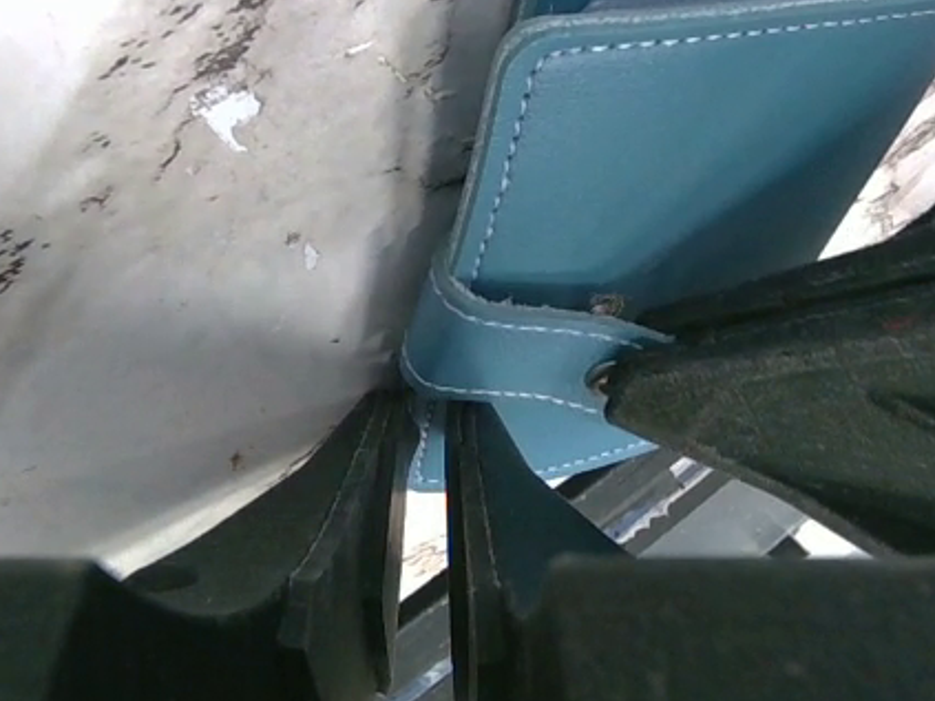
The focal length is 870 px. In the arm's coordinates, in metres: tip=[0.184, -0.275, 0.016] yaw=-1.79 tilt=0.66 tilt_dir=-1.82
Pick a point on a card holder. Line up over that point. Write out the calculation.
Card holder: pixel (706, 82)
Where the gripper would land: (425, 414)
Error right in the image ~ 0.032 m
Error up in the image ~ 0.064 m
Image right, in the arm's axes = (cos(yaw), sin(yaw)) = (cos(-1.79), sin(-1.79)) = (-0.217, -0.976)
Image up, in the arm's axes = (-sin(yaw), cos(yaw)) = (0.976, -0.217)
Move = error right * image right + error up * image up = 0.032 * (-0.217, -0.976) + 0.064 * (0.976, -0.217) = (0.056, -0.045) m
New position = tip + move = (0.184, -0.275) + (0.056, -0.045) = (0.240, -0.320) m
Distance to move = sqrt(0.056**2 + (-0.045)**2) = 0.072 m
Lined up to begin with (within 0.02 m)? 0.072 >= 0.02, so no
